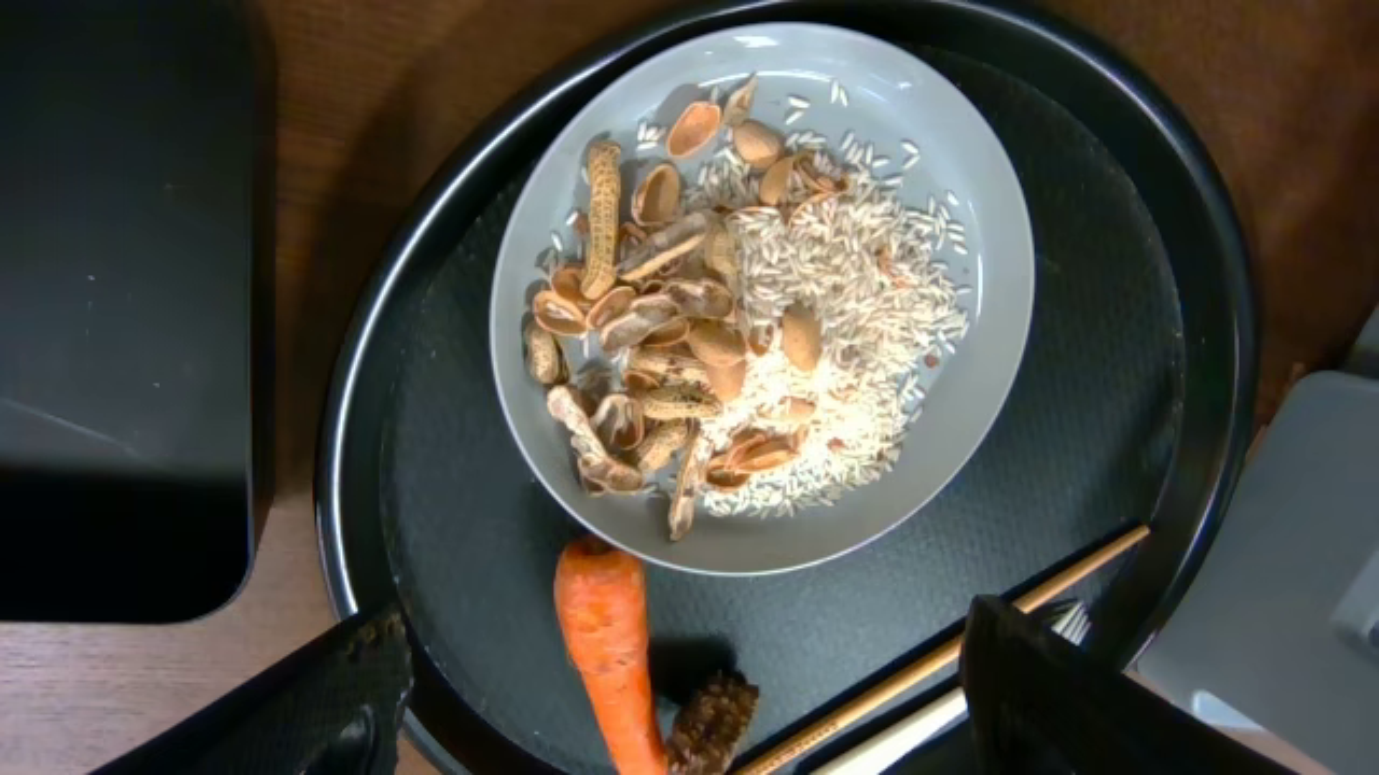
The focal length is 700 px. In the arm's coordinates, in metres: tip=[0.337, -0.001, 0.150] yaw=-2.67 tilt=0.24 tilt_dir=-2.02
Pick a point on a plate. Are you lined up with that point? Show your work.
Plate: pixel (908, 110)
Going straight down, the gripper lands at: (605, 354)
Error right in the image ≈ 0.098 m
Error up in the image ≈ 0.078 m
Image right, in the arm's axes = (cos(yaw), sin(yaw)) = (cos(-2.67), sin(-2.67)) = (-0.891, -0.454)
Image up, in the arm's axes = (-sin(yaw), cos(yaw)) = (0.454, -0.891)
Move = error right × image right + error up × image up = 0.098 × (-0.891, -0.454) + 0.078 × (0.454, -0.891) = (-0.052, -0.114) m
Goal = tip + move = (0.337, -0.001) + (-0.052, -0.114) = (0.285, -0.115) m
Distance to move = √((-0.052)² + (-0.114)²) = 0.125 m
Lined up (within 0.02 m)? 0.125 ≥ 0.02, so no
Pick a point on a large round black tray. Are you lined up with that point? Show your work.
Large round black tray: pixel (1112, 448)
Going straight down, the gripper lands at: (605, 354)
Error right in the image ≈ 0.218 m
Error up in the image ≈ -0.054 m
Image right, in the arm's axes = (cos(yaw), sin(yaw)) = (cos(-2.67), sin(-2.67)) = (-0.891, -0.454)
Image up, in the arm's axes = (-sin(yaw), cos(yaw)) = (0.454, -0.891)
Move = error right × image right + error up × image up = 0.218 × (-0.891, -0.454) + (-0.054) × (0.454, -0.891) = (-0.219, -0.051) m
Goal = tip + move = (0.337, -0.001) + (-0.219, -0.051) = (0.118, -0.052) m
Distance to move = √((-0.219)² + (-0.051)²) = 0.225 m
Lined up (within 0.02 m)? 0.225 ≥ 0.02, so no
